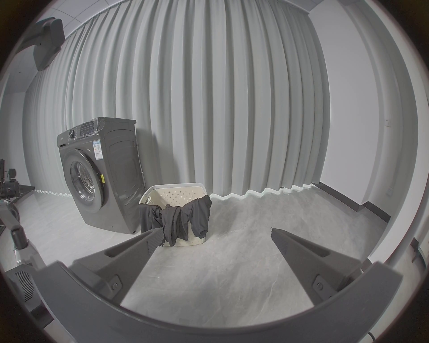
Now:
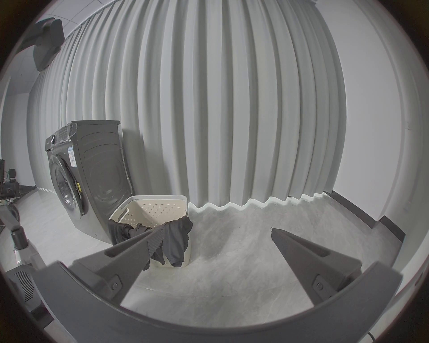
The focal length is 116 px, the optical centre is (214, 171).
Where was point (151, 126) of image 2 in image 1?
[163, 126]
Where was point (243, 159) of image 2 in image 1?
[243, 154]
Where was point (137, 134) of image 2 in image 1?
[149, 132]
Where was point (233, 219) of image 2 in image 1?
[236, 205]
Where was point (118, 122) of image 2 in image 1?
[135, 121]
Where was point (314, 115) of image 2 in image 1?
[301, 118]
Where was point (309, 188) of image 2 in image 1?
[298, 180]
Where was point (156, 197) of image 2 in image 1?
[176, 186]
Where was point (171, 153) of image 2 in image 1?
[182, 149]
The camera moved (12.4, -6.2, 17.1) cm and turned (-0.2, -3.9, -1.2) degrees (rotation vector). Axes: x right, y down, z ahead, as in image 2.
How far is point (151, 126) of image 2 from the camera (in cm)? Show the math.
In image 1: (163, 126)
Lens distortion: too large to triangulate
Depth ≈ 85.1 cm
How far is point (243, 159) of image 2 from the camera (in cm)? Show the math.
In image 1: (243, 154)
Lens distortion: small
With the camera's turn undone = (243, 154) rotated by (0.2, 3.9, 1.2) degrees = (252, 154)
Shift in x = 252 - 243 = 9 px, too small to triangulate
Depth ≈ 93.5 cm
